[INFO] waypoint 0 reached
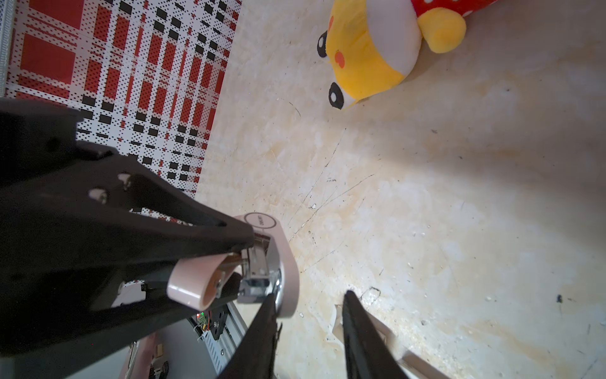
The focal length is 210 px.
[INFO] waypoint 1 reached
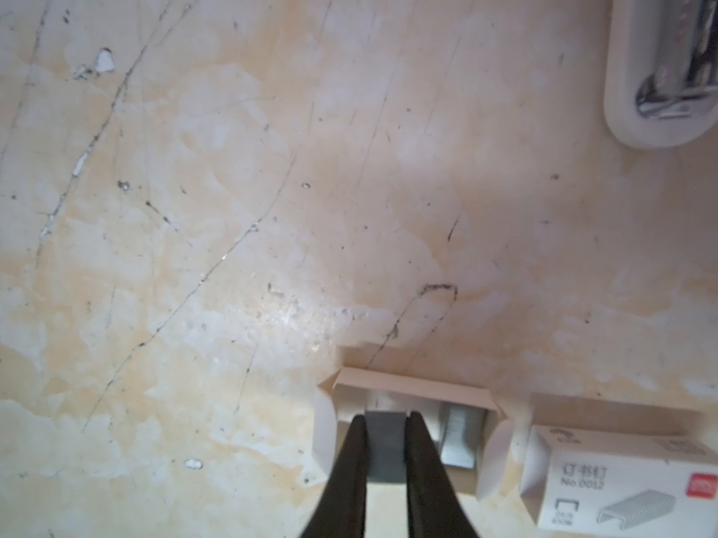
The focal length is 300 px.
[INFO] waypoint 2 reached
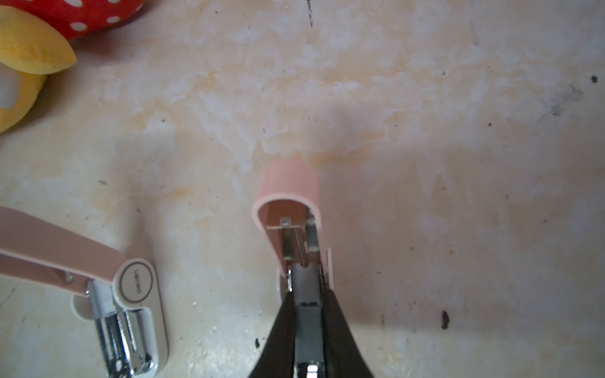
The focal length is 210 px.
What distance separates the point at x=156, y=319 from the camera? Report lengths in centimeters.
Its depth is about 12.6 cm.

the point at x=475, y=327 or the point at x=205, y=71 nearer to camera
the point at x=475, y=327

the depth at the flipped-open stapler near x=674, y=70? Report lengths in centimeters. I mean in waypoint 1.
It's roughly 6.3 cm from the lens.

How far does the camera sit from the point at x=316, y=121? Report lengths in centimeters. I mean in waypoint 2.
Estimated at 13.4 cm.

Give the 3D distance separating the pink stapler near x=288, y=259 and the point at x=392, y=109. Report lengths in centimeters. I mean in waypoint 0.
20.6 cm or so.

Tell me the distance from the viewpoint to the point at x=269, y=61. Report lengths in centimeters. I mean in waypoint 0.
Close to 45.6 cm.

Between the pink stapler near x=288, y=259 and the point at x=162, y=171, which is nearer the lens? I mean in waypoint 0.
The pink stapler near x=288, y=259 is nearer.

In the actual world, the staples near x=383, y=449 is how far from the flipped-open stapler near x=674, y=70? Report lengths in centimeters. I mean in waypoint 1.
I'd say 11.7 cm.

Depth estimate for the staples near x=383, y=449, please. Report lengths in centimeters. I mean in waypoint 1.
Maybe 9.0 cm.

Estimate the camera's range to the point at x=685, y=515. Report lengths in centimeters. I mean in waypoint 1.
Close to 8.8 cm.

